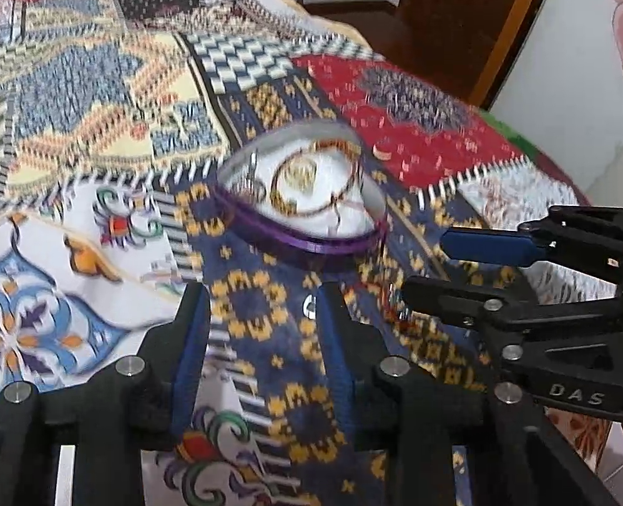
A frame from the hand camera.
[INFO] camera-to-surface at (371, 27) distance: 176.2 centimeters.
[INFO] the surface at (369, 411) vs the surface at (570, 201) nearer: The surface at (369, 411).
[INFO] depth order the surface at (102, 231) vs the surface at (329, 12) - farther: The surface at (329, 12).
